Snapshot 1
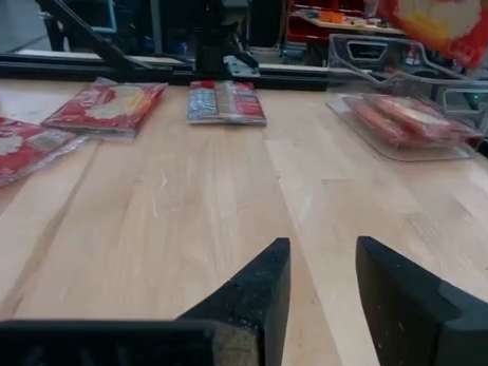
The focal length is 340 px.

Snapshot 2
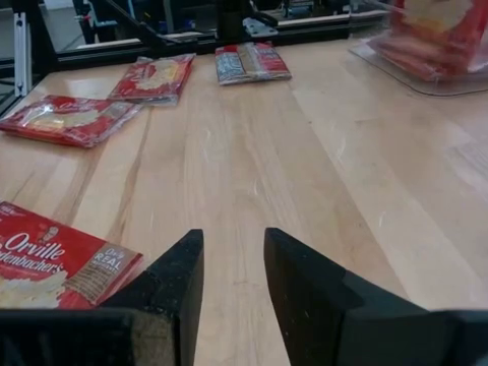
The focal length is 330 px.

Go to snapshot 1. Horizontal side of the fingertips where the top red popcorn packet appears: right
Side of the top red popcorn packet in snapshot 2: left.
